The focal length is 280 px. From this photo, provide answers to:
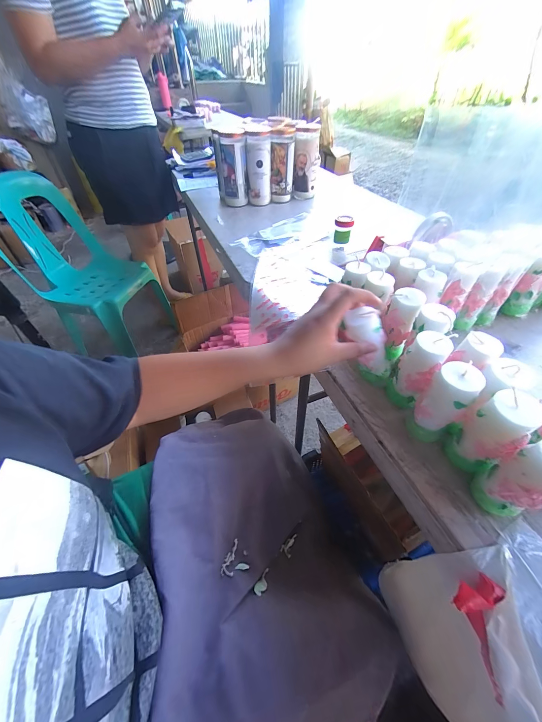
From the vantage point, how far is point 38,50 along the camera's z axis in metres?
0.835

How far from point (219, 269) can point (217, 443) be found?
1403mm

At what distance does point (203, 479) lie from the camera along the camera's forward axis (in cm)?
45.1

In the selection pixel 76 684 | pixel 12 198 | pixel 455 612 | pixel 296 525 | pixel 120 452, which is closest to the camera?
pixel 76 684

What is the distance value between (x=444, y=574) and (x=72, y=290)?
144.6 centimetres

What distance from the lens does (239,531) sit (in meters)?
0.439

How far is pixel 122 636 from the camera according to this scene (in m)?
0.255

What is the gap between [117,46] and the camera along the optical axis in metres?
0.871

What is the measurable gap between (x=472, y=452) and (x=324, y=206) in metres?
0.905

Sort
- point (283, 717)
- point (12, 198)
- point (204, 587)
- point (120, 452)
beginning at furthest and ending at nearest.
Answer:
point (12, 198), point (120, 452), point (204, 587), point (283, 717)

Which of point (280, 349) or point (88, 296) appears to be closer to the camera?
point (280, 349)

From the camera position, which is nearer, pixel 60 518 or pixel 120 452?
pixel 60 518

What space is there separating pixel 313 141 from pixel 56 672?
1.129m

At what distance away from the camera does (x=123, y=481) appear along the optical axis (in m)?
0.483

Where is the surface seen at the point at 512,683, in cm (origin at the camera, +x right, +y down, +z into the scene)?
(18.2, 24.3, 20.8)

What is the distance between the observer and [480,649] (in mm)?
232

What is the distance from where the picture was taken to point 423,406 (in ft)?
0.969

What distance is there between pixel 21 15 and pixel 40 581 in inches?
53.59

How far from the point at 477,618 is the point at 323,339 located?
0.935 ft

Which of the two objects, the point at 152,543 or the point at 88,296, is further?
the point at 88,296

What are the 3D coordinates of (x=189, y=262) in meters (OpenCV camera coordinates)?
(-0.504, -0.610, 1.708)

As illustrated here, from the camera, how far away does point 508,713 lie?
21.6 centimetres

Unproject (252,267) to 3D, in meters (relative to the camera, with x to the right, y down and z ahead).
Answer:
(-0.042, -0.205, 0.607)
